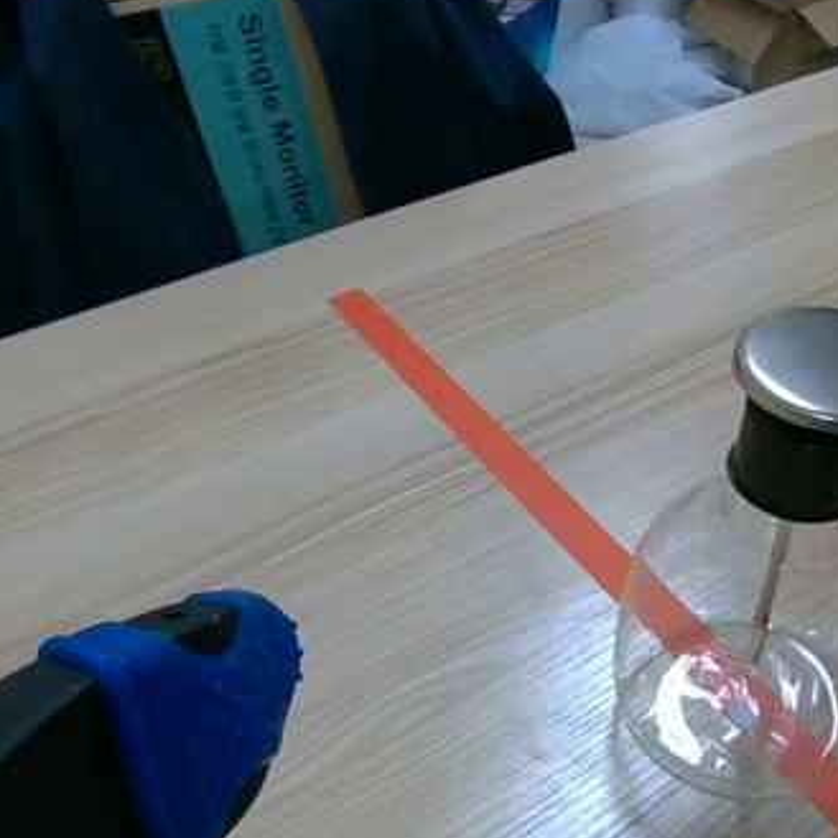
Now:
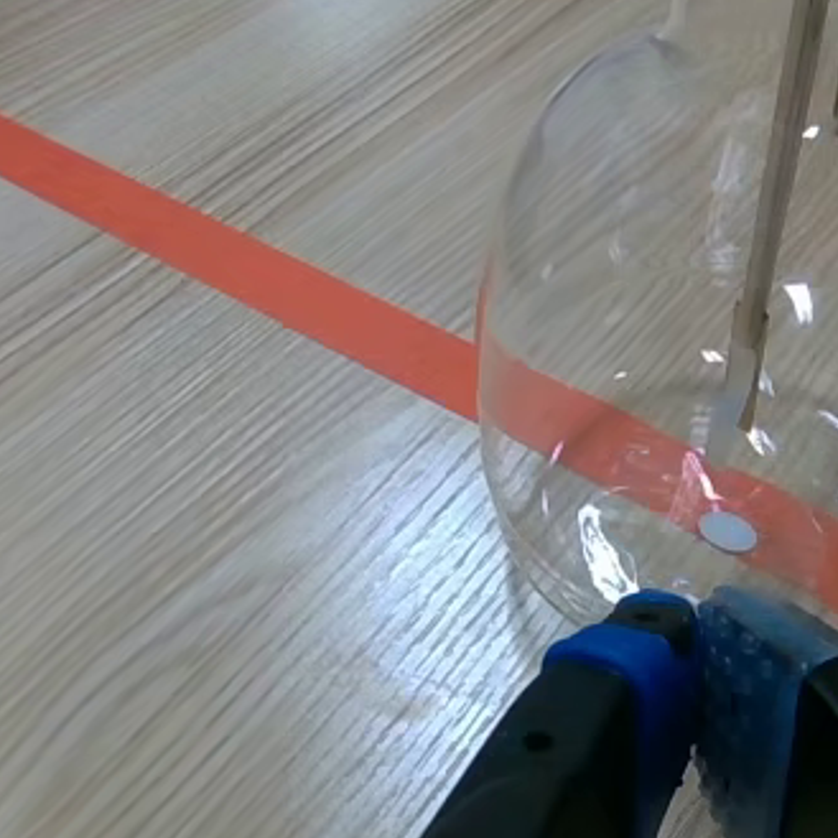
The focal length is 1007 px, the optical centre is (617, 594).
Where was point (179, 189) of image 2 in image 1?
[509, 423]
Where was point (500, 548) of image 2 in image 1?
[614, 689]
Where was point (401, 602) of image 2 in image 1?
[554, 700]
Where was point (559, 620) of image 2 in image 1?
[630, 736]
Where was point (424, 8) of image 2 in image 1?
[687, 332]
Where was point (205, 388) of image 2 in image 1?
[490, 551]
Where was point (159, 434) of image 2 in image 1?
[459, 571]
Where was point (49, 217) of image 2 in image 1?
[434, 423]
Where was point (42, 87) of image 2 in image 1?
[450, 336]
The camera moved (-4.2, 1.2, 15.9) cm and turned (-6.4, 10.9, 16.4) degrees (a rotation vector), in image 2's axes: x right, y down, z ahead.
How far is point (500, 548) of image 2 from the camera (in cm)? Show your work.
Same point in image 1: (614, 689)
Lens distortion: small
With the camera's turn undone = (614, 689) rotated by (6.4, -10.9, -16.4) degrees = (434, 603)
Disparity in x = 434 − 500 = -66 px
Pixels from centre = 434 − 617 = -183 px
Depth = (focal length × move right − pixels from centre × move ahead) ÷ disparity = (1007 × (-4.2) − (-183) × 15.9) ÷ (-66) = (-4229.4 − (-2909.7)) ÷ (-66) = -1319.7 ÷ (-66) = 20.0 cm
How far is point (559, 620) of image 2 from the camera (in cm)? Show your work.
Same point in image 1: (630, 736)
Lens distortion: small
With the camera's turn undone = (630, 736) rotated by (6.4, -10.9, -16.4) degrees = (464, 643)
Disparity in x = 464 − 559 = -95 px
Pixels from centre = 464 − 617 = -153 px
Depth = (focal length × move right − pixels from centre × move ahead) ÷ disparity = (1007 × (-4.2) − (-153) × 15.9) ÷ (-95) = (-4229.4 − (-2432.7)) ÷ (-95) = -1796.7 ÷ (-95) = 18.9 cm
